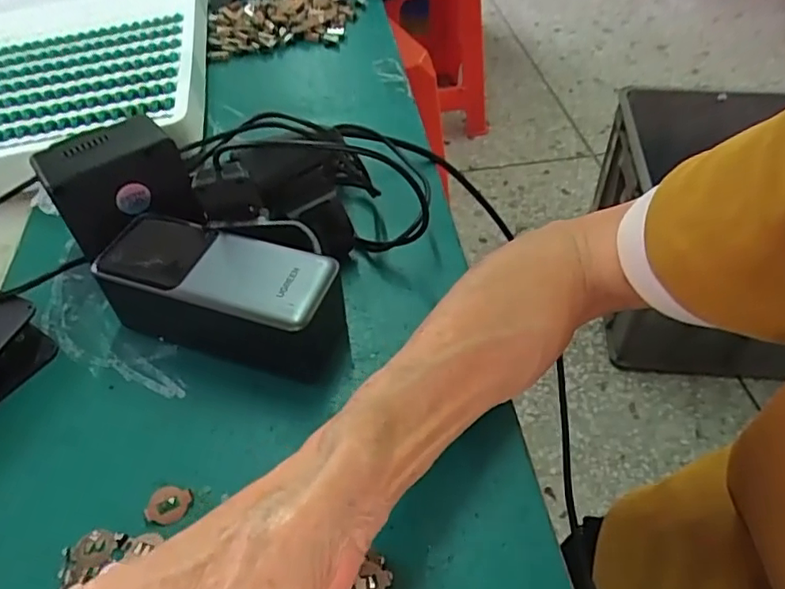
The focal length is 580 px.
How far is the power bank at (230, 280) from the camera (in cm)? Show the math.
Endpoints: (110, 244), (324, 299)
Real span: about 12.5 cm
Span in pixels = sqrt((324 - 110)^2 + (299 - 244)^2) = 221 px
Depth = focal length * real span / span in pixels = 580 * 12.5 / 221 = 32.8 cm
